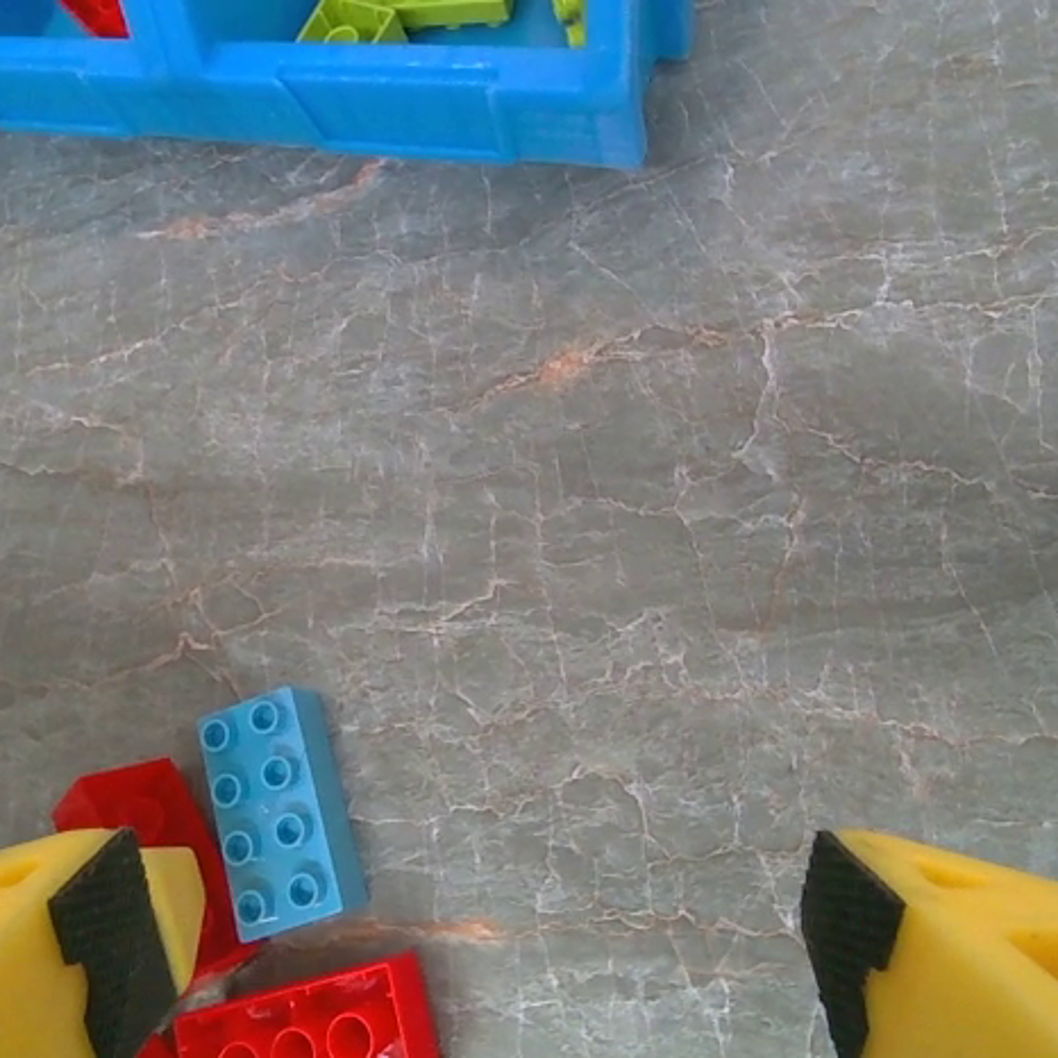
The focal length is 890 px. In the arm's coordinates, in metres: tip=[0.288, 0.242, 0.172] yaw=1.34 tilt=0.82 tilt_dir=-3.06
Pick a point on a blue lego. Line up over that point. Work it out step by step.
Blue lego: pixel (287, 845)
Where the gripper would land: (652, 843)
Offset right in the image ≈ -0.094 m
Offset up in the image ≈ -0.001 m
Image right, in the arm's axes = (cos(yaw), sin(yaw)) = (cos(1.34), sin(1.34)) = (0.229, 0.973)
Image up, in the arm's axes = (-sin(yaw), cos(yaw)) = (-0.973, 0.229)
Move = offset right * image right + offset up * image up = -0.094 * (0.229, 0.973) + (-0.001) * (-0.973, 0.229) = (-0.021, -0.092) m
Goal = tip + move = (0.288, 0.242) + (-0.021, -0.092) = (0.267, 0.150) m
Distance to move = sqrt((-0.021)^2 + (-0.092)^2) = 0.094 m
Lined up before the move (within 0.02 m)? 0.094 >= 0.02, so no
